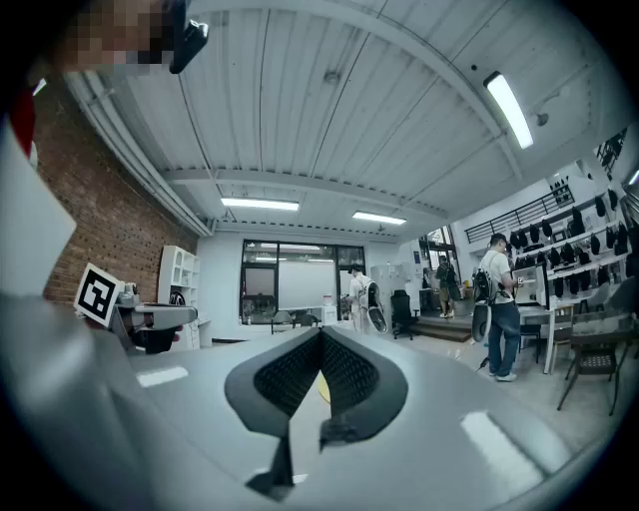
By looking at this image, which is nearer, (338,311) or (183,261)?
(183,261)

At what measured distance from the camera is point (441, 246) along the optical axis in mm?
4797

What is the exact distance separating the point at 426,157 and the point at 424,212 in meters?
1.385

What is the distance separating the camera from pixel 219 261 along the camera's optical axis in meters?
3.154

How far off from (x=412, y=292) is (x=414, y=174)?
319.4 centimetres

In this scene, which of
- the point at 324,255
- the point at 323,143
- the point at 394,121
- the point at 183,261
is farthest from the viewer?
the point at 324,255

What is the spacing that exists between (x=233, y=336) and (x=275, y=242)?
255.1cm

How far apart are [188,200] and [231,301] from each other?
2338 millimetres

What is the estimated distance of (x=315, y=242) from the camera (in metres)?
4.114

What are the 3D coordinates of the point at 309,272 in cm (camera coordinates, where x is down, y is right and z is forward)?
(58.7, -34.6, 398.7)

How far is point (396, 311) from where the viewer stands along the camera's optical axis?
10.810ft

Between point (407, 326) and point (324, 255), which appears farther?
point (324, 255)

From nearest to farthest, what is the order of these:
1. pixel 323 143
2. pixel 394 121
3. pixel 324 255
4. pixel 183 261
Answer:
pixel 394 121
pixel 323 143
pixel 183 261
pixel 324 255

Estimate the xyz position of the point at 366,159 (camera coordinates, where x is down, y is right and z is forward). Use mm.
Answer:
(-1203, 588, 1732)

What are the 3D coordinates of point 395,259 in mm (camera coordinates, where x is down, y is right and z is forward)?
(282, 2365, 4491)

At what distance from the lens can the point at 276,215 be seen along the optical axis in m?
3.146

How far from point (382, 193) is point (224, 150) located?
8.112 feet

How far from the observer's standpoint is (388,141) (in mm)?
1428

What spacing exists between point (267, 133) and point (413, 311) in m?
4.626

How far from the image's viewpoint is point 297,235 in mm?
3946

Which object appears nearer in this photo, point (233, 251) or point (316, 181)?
point (316, 181)

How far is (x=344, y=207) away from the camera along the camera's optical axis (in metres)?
2.932

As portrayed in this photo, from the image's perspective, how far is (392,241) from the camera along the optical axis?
4.493 meters
